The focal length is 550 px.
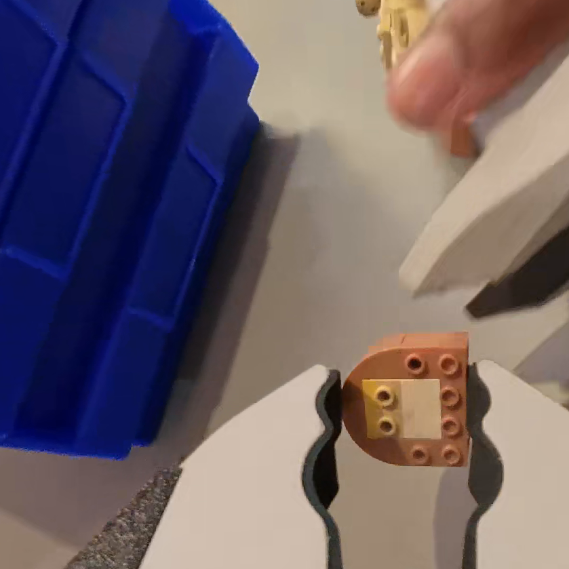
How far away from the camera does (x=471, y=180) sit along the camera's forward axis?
108mm

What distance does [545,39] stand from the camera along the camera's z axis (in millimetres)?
99

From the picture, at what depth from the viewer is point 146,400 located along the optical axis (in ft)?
0.852

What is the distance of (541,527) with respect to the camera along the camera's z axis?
2.70 inches

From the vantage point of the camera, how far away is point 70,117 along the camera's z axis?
0.237 meters

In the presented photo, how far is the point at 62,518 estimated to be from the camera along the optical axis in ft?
0.979

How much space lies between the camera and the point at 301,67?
33.7 centimetres
